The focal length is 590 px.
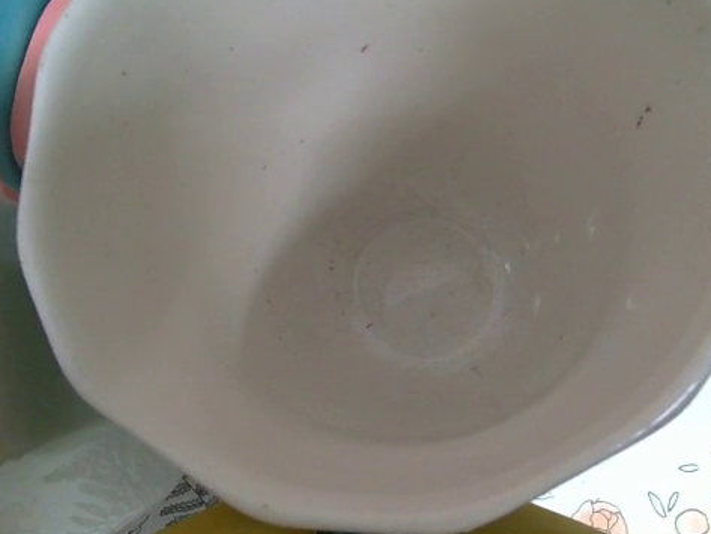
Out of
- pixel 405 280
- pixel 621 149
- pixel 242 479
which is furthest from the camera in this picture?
pixel 405 280

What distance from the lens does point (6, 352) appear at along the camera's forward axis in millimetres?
73

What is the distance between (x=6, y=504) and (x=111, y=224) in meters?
0.039

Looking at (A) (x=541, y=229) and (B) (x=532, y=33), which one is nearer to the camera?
(B) (x=532, y=33)

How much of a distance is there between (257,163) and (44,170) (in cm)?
4.5

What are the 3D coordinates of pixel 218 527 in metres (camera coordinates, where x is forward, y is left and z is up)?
(0.072, 0.017, -0.033)

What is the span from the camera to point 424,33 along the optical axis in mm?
102

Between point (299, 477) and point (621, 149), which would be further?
point (621, 149)

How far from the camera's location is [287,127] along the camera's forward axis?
113mm

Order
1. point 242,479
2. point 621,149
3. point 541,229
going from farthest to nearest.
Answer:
point 541,229, point 621,149, point 242,479

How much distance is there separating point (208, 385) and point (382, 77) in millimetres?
64

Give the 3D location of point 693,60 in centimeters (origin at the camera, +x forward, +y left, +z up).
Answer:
(6.8, -4.0, 2.4)

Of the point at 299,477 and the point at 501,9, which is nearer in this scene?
the point at 299,477

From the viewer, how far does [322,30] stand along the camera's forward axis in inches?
3.99

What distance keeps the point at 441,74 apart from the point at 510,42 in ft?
0.052

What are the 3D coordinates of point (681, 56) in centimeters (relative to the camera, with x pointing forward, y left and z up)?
(7.0, -3.9, 2.5)

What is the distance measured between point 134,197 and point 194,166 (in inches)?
0.59

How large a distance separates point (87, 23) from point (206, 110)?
0.081 feet

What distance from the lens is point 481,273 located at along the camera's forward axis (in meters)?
0.136

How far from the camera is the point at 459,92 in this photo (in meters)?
0.111

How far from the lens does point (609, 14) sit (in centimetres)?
7.8

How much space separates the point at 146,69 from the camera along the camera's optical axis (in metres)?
0.087

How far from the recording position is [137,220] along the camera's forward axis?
0.295 feet
